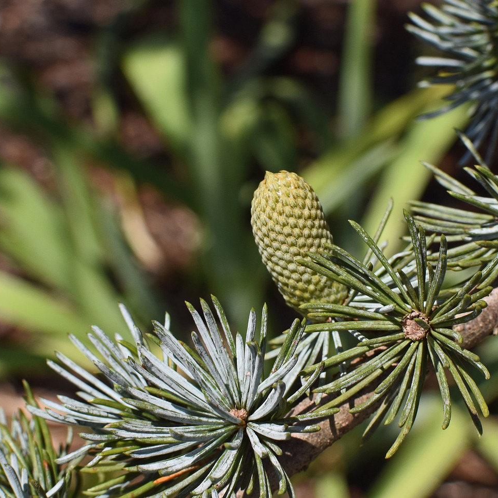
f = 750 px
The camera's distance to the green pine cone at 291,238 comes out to 20 cm.
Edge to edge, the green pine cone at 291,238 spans 2 cm.
